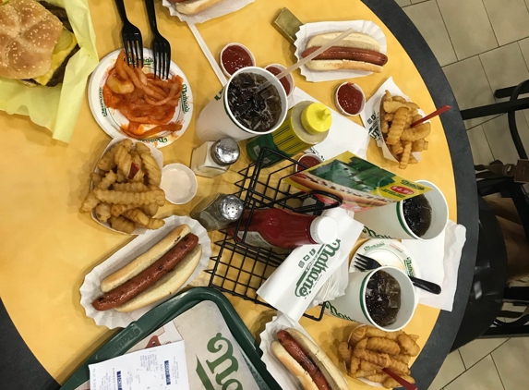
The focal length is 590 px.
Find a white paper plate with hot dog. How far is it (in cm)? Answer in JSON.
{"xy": [146, 272], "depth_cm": 74.8}
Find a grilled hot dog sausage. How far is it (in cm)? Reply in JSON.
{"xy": [147, 275], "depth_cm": 74.4}
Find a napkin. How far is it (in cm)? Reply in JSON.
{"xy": [311, 269], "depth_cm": 78.2}
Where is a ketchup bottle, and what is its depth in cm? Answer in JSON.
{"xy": [285, 229], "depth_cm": 72.9}
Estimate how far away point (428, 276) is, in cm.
96.5
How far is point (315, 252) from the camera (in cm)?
78.4
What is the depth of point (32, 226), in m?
0.740
